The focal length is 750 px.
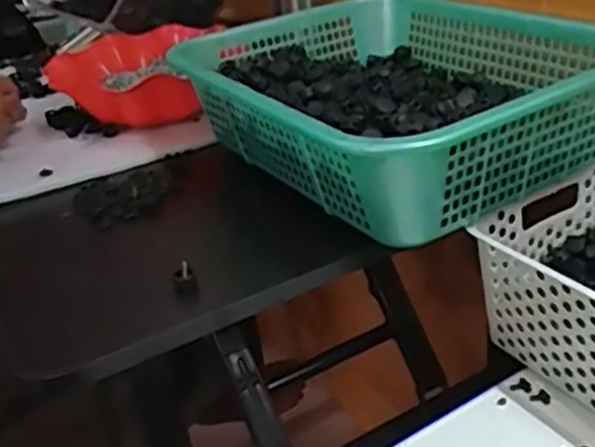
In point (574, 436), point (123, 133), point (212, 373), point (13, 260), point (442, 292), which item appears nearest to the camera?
point (574, 436)

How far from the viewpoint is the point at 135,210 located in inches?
26.18

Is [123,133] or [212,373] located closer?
[123,133]

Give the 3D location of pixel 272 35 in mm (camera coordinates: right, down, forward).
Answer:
(-27, -203, 799)

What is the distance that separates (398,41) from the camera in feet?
2.726

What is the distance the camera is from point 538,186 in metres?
0.572

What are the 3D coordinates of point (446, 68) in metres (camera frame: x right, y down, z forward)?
(0.156, -0.162, 0.769)

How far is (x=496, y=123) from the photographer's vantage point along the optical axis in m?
0.501

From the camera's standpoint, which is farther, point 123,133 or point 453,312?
point 453,312

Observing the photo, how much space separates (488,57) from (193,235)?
33.7cm

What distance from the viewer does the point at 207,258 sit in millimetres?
675

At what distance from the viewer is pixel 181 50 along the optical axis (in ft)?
2.415

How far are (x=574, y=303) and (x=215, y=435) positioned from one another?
1071 millimetres

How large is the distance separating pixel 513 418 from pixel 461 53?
0.384 metres

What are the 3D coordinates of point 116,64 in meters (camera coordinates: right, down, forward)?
(-0.227, -0.200, 0.937)

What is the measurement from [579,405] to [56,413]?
0.561 m

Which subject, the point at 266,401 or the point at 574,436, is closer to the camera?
the point at 574,436

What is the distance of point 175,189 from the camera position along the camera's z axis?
69.8 cm

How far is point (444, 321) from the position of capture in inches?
46.60

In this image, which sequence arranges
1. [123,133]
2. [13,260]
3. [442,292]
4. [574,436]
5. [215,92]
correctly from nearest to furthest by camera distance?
[574,436] → [215,92] → [13,260] → [123,133] → [442,292]

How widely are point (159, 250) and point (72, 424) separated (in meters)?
0.318

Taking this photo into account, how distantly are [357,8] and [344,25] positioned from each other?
0.89 inches

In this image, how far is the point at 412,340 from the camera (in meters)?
0.726
